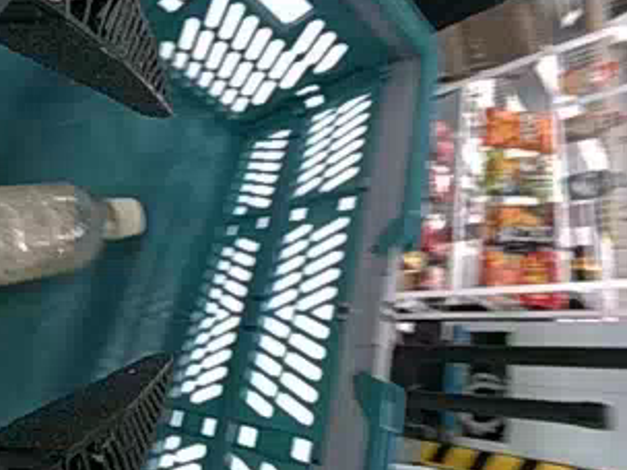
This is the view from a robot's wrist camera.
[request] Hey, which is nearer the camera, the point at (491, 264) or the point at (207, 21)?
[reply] The point at (207, 21)
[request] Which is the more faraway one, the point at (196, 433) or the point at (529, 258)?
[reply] The point at (529, 258)
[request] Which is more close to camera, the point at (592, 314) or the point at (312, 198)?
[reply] The point at (312, 198)
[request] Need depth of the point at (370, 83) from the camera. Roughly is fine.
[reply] 37 centimeters
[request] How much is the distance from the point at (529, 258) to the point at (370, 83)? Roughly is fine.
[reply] 105 centimeters
